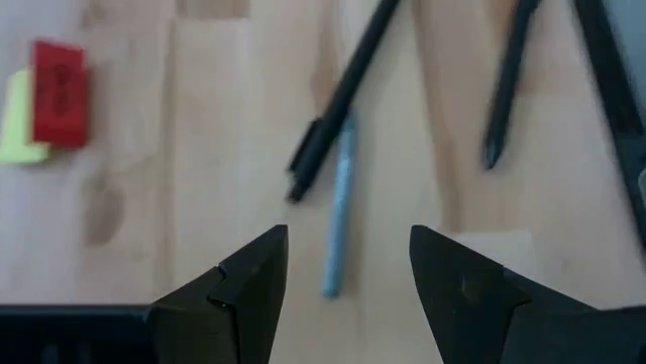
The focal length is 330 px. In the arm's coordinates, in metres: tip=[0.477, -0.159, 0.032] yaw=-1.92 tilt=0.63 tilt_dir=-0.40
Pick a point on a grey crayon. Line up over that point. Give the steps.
Grey crayon: at (338, 206)
Where the gripper would land: (344, 252)
Error right in the image ≈ -0.003 m
Error up in the image ≈ 0.020 m
Image right, in the arm's axes = (cos(yaw), sin(yaw)) = (cos(-1.92), sin(-1.92)) = (-0.342, -0.940)
Image up, in the arm's axes = (-sin(yaw), cos(yaw)) = (0.940, -0.342)
Move = error right × image right + error up × image up = -0.003 × (-0.342, -0.940) + 0.020 × (0.940, -0.342) = (0.020, -0.004) m
Goal = tip + move = (0.477, -0.159) + (0.020, -0.004) = (0.497, -0.163) m
Length of the move = √(0.020² + (-0.004)²) = 0.02040 m
Lined up already (within 0.02 m)? 0.02040 ≥ 0.02, so no
